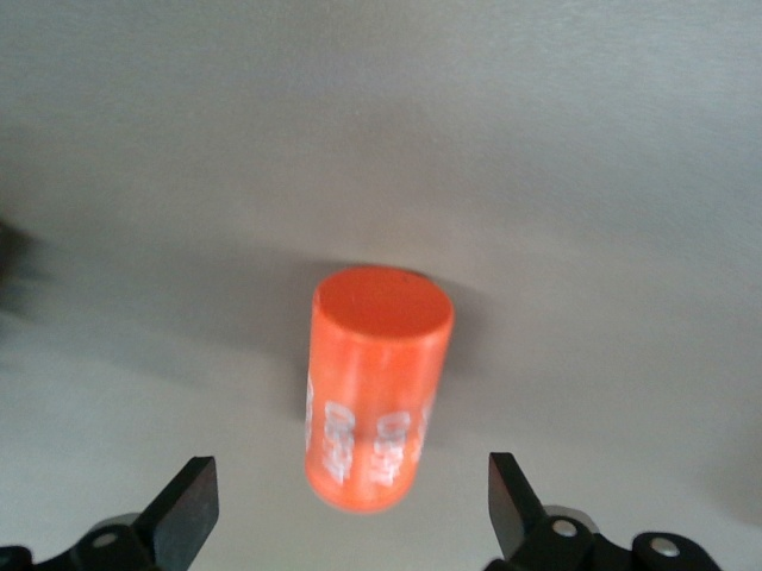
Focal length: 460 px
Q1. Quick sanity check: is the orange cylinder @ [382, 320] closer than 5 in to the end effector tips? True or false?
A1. true

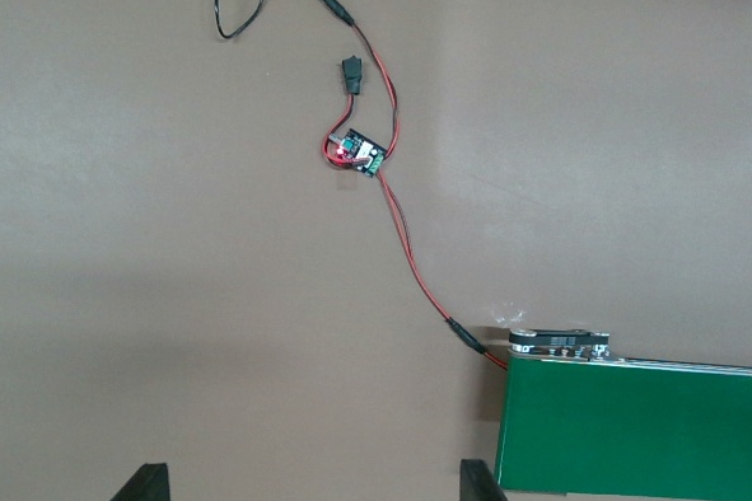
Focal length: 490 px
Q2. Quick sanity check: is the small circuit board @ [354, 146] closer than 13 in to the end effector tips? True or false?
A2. false

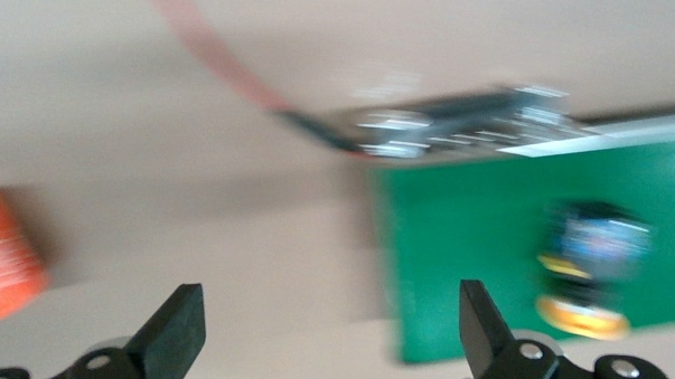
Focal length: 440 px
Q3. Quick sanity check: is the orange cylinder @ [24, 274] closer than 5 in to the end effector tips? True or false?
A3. false

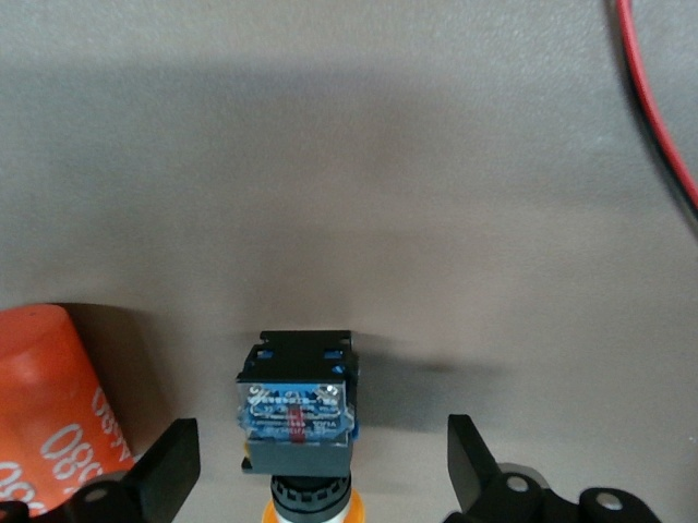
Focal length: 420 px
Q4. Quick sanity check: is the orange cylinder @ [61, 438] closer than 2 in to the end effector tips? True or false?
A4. false

